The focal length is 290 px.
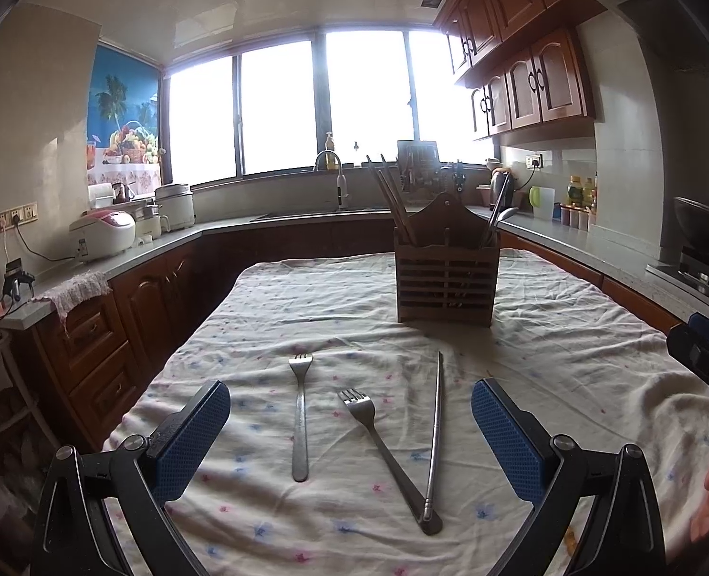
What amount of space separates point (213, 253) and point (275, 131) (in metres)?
1.127

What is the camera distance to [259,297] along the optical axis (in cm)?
55.9

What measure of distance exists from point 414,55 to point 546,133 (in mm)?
1258

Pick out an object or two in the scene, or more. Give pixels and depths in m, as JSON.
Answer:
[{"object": "wooden utensil holder", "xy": [447, 285], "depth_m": 0.397}, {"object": "sink tap", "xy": [339, 185], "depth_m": 1.758}, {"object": "floral tablecloth", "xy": [577, 356], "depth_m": 0.298}, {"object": "metal chopstick", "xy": [436, 427], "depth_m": 0.231}]

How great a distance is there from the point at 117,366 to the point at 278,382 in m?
0.880

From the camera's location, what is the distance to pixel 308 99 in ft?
6.132

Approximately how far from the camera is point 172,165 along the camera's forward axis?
1976mm

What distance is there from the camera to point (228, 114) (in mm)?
1868

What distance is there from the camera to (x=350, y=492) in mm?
176

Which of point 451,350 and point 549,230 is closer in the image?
point 451,350

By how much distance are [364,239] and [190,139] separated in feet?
5.800

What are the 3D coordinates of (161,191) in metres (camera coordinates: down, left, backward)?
(-0.622, 1.213, -1.506)

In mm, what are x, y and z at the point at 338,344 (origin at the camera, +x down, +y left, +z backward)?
(74, 21, -379)

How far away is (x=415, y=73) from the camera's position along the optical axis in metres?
1.778

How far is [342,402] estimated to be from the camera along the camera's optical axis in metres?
0.274

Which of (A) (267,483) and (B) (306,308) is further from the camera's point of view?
(B) (306,308)

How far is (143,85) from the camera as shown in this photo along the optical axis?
4.675 feet

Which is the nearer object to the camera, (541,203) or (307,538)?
(307,538)
